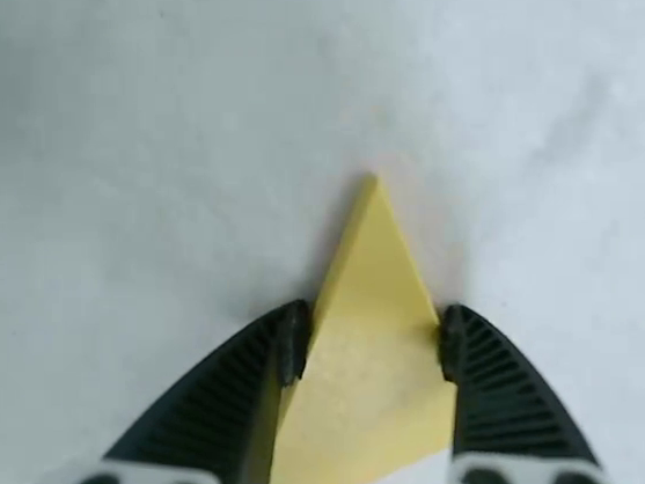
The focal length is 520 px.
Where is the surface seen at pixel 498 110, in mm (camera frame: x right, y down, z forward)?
(36, -27, 104)

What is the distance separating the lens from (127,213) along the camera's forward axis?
118mm

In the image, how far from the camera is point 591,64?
99 millimetres

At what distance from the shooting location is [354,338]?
0.124 meters

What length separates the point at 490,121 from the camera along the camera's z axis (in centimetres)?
10.5

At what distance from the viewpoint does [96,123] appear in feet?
0.360

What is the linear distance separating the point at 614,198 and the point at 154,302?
4.22 inches

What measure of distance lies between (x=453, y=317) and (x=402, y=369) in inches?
0.78

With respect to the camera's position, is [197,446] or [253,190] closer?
[197,446]

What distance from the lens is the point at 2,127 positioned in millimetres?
111

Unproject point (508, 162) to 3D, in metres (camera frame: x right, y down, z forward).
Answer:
(0.039, -0.017, 0.108)

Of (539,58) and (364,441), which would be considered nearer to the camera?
(539,58)

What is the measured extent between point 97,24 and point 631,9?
0.100 meters

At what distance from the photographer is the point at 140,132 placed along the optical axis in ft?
0.360

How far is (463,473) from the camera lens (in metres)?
0.077

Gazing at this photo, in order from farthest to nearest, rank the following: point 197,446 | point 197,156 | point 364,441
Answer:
point 364,441
point 197,156
point 197,446

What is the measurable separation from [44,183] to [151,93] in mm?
32

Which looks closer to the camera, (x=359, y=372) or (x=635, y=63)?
(x=635, y=63)

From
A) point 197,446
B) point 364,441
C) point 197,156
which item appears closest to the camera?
point 197,446

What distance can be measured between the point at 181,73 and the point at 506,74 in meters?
0.064

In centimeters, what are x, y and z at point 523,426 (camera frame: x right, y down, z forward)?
(3.5, 3.2, 8.8)

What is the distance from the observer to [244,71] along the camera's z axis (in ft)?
0.339
